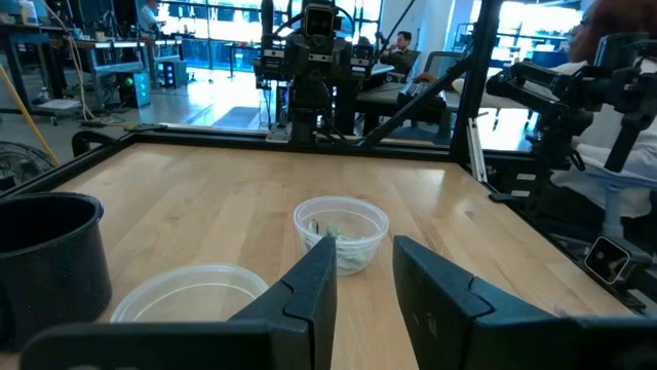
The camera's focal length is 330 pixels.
Tell me how to nudge the arm so it's aiming right at the black mug at pixel [55, 286].
A. right by 217 mm, up by 97 mm
B. left by 217 mm, up by 97 mm
C. left by 217 mm, down by 97 mm
D. right by 217 mm, down by 97 mm
C
